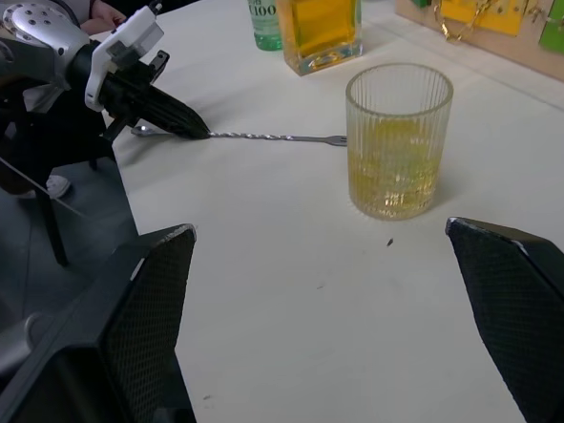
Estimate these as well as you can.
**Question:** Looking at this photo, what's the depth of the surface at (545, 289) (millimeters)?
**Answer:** 66 mm

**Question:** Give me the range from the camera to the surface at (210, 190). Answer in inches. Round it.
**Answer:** 13 in

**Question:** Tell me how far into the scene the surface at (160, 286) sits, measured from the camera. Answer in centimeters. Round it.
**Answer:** 8 cm

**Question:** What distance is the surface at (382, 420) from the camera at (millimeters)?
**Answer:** 193 mm

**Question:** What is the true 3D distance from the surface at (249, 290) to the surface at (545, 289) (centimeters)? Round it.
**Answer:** 21 cm

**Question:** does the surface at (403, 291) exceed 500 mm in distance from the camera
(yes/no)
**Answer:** no

